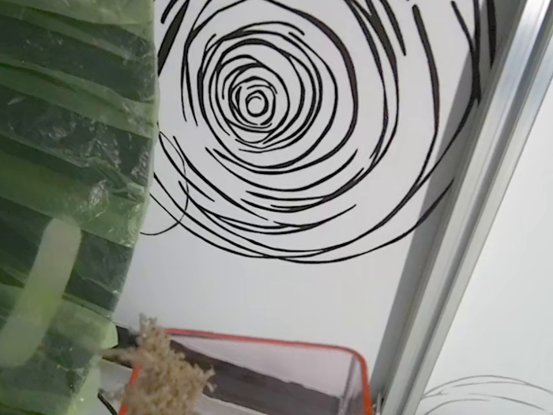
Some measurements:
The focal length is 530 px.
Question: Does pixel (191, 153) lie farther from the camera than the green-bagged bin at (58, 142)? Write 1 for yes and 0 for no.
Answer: 1

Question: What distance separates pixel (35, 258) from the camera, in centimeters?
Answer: 21.0 cm

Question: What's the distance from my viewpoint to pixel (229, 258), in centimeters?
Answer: 52.3 cm

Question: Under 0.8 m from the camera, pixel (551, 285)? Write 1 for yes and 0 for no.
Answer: 1

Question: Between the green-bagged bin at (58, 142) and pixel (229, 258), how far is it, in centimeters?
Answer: 32.4 cm

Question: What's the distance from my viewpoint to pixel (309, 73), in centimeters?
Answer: 41.5 cm

